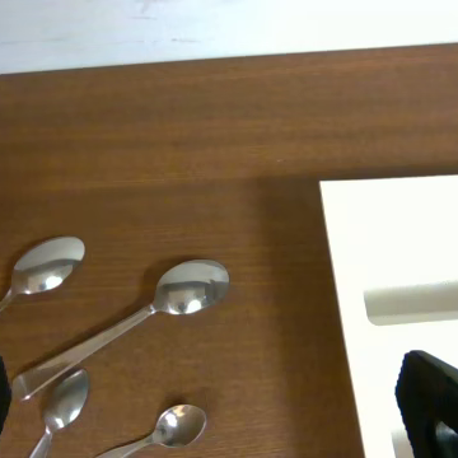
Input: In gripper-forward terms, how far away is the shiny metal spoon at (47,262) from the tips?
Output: 22.5 cm
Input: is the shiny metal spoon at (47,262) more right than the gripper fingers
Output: no
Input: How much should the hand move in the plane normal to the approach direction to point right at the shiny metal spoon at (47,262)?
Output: left: 13.2 cm and down: 10.3 cm
